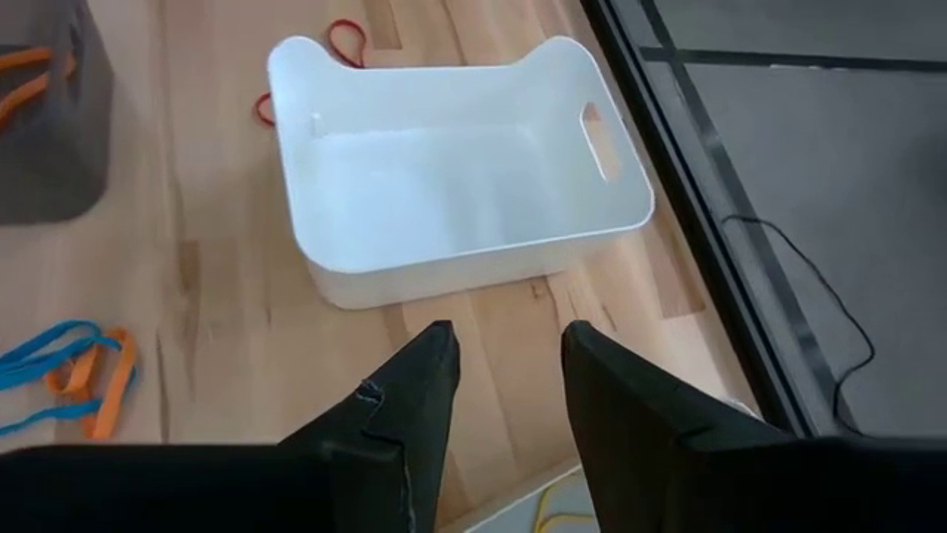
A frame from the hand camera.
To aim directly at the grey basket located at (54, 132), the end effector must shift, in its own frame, up.
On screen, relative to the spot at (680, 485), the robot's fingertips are higher.
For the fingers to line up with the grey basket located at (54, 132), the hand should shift 20.0 cm to the left.
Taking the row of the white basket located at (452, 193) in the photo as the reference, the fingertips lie below it.
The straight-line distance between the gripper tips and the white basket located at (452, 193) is 23.4 cm.
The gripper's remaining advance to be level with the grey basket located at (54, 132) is 12.7 cm.
